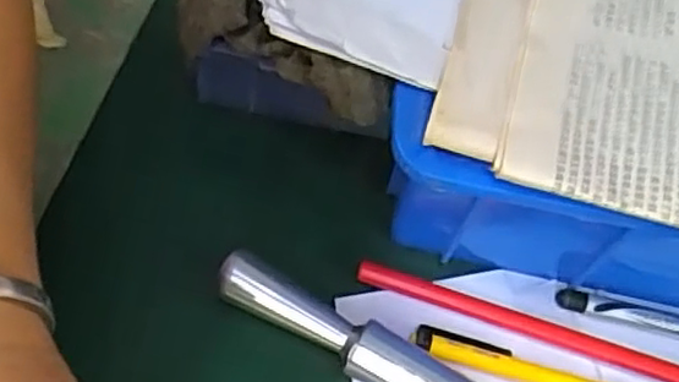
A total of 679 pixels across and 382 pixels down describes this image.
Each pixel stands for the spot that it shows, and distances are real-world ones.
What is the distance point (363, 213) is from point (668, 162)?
13.9 cm

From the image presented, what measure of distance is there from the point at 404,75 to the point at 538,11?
51 mm

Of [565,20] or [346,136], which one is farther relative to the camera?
[346,136]

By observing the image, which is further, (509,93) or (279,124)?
(279,124)

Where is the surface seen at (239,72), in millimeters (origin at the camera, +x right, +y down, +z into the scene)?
(-42, -49, 327)

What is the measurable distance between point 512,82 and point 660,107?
4.9 cm

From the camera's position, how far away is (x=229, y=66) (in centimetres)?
32.4

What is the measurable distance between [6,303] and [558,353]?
21.6 centimetres

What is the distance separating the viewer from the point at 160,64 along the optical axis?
0.354 m

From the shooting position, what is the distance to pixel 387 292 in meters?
0.330

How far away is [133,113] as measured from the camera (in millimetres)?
349

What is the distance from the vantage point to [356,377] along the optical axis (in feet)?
1.001

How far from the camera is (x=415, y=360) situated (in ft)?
0.997

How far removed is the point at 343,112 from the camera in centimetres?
29.3

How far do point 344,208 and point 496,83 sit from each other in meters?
0.114

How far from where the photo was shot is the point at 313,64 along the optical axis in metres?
0.285

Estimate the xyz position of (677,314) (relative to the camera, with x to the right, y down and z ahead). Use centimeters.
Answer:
(14.0, 5.1, 33.5)

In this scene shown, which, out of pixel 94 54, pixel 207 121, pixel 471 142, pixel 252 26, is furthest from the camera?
pixel 94 54

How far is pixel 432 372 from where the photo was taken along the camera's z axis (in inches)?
11.91

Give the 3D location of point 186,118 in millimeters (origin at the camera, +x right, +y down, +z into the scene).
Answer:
(-70, -33, 356)

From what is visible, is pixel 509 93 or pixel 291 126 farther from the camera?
pixel 291 126

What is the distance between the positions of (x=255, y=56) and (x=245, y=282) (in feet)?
0.290

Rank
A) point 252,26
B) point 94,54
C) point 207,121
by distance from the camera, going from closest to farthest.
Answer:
point 252,26
point 207,121
point 94,54
